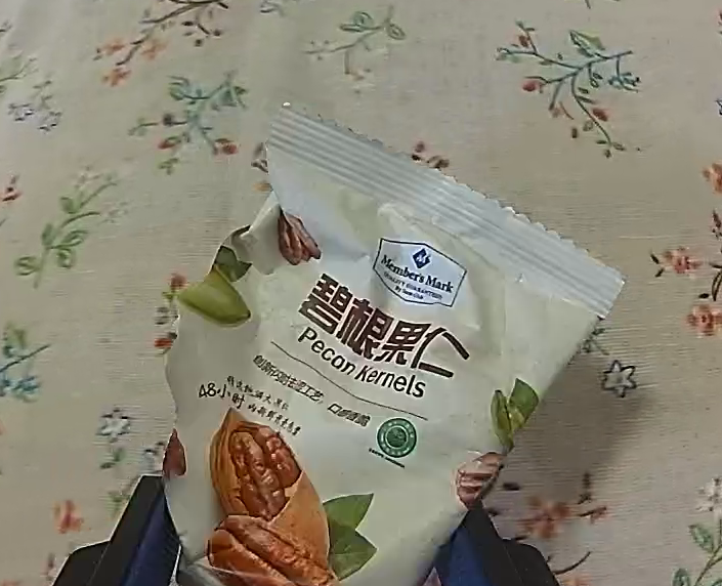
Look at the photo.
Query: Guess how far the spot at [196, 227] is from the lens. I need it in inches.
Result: 7.2
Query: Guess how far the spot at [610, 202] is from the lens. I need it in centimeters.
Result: 16.8
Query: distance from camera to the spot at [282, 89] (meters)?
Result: 0.199
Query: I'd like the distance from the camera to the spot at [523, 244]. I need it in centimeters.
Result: 10.6
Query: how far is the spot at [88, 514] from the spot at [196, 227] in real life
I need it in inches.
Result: 3.5
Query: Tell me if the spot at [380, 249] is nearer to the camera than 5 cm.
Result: No.
